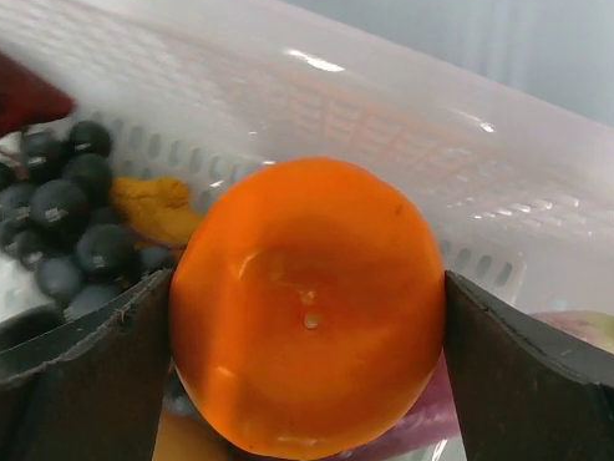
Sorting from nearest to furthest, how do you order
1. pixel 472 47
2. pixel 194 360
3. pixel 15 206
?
pixel 194 360 < pixel 15 206 < pixel 472 47

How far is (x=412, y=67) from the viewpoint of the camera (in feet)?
0.348

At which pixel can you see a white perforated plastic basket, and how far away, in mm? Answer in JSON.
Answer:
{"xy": [283, 85], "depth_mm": 123}

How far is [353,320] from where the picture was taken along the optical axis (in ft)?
0.389

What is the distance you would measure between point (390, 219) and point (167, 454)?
0.440 ft

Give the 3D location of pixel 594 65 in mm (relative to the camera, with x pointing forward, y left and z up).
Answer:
(195, -118, 67)

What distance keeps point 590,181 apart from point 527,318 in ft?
0.124

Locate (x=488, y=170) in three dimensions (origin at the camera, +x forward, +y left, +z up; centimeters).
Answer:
(13.2, -5.0, 1.7)

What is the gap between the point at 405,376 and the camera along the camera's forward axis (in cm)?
12.2

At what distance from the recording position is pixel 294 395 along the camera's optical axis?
0.117 m

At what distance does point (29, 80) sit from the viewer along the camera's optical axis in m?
0.187

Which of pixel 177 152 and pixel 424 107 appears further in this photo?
pixel 177 152

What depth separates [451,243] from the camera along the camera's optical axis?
0.684 feet

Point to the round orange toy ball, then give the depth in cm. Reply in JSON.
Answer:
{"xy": [297, 259], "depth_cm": 11.5}

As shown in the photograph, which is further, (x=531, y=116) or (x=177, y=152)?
(x=177, y=152)

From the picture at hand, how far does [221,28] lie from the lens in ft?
0.351

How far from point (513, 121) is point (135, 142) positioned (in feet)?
0.521

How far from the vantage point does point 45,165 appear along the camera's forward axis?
180 millimetres

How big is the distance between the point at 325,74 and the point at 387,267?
0.048 meters
